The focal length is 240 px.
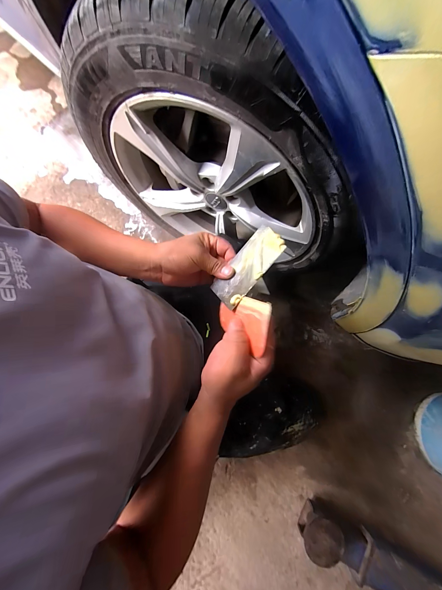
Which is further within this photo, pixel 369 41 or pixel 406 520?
pixel 406 520

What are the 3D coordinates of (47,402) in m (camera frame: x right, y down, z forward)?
(-0.128, 0.079, 0.187)

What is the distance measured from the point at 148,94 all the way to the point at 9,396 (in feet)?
1.400

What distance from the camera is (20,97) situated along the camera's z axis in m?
1.085

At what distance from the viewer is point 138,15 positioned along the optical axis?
0.273 metres

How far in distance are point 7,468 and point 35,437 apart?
1.9cm

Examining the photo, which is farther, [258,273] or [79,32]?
[79,32]

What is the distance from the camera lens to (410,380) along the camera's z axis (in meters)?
0.785

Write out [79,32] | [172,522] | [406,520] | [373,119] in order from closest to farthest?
1. [373,119]
2. [172,522]
3. [79,32]
4. [406,520]

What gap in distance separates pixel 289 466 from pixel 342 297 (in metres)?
0.558

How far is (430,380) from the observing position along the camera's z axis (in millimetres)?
784

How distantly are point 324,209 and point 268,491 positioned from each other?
822mm

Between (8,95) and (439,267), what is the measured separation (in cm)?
169.5

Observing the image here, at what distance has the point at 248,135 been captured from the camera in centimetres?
35.3

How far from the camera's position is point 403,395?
2.550 feet

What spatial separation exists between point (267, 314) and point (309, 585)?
0.893 metres

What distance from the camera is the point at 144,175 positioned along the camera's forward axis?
641 mm

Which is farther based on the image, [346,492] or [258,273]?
[346,492]

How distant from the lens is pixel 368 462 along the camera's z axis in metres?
0.720

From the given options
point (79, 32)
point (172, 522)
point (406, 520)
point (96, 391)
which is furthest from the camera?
point (406, 520)

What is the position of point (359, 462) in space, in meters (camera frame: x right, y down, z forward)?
(0.439, 0.522, 0.720)

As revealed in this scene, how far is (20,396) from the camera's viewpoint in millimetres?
176

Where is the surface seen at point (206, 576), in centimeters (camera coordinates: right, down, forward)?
(-3.5, 79.6, 68.8)
